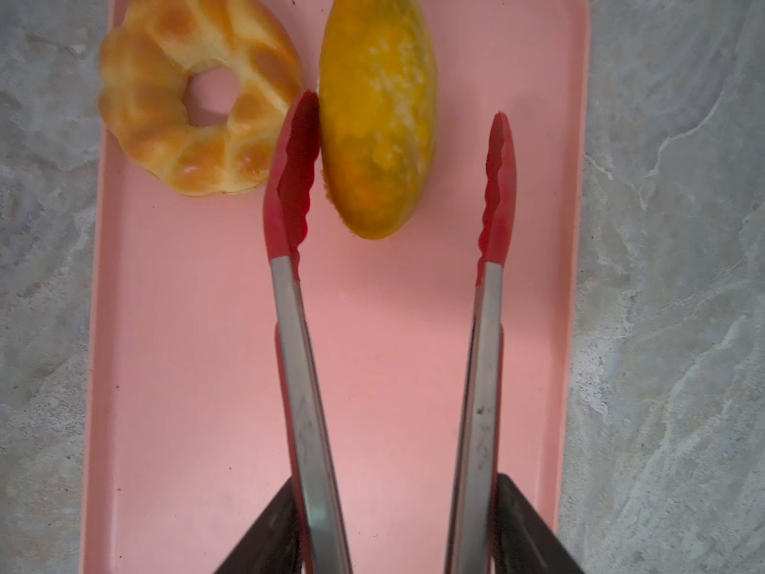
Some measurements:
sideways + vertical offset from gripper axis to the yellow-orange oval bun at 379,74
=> Left 0.4 centimetres, up 10.5 centimetres
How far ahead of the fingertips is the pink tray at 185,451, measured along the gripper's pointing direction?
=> 7.5 centimetres
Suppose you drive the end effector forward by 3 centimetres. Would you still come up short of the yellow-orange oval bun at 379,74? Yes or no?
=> Yes
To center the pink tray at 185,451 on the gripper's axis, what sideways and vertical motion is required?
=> Left 12.3 centimetres, down 6.7 centimetres
